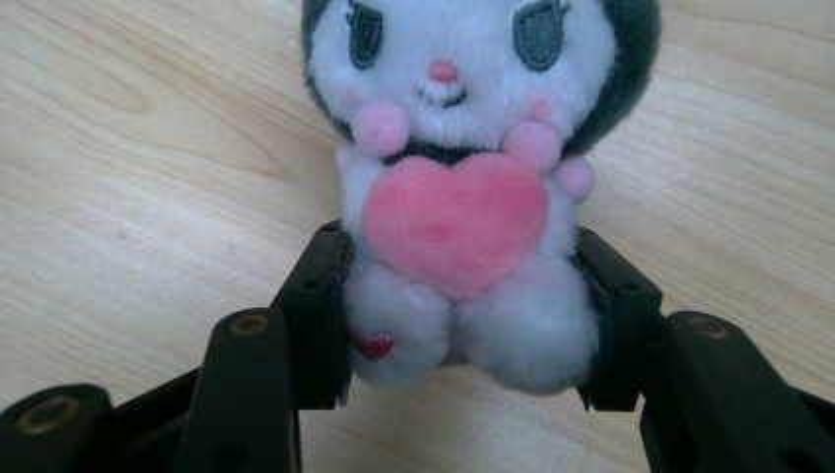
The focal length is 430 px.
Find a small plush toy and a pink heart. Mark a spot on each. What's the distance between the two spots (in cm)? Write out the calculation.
Small plush toy: pixel (471, 89), depth ≈ 6.2 cm
Pink heart: pixel (453, 221), depth ≈ 6.1 cm
Gap in the image plane ≈ 1.9 cm
Depth gap = 6.2 - 6.1 = 0.1 cm
Total distance = √(gap in the image plane² + depth gap²) = √(1.9² + 0.1²) = 1.9 cm
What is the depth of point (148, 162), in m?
0.132
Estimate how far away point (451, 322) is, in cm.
6.8
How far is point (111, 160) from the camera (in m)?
0.132
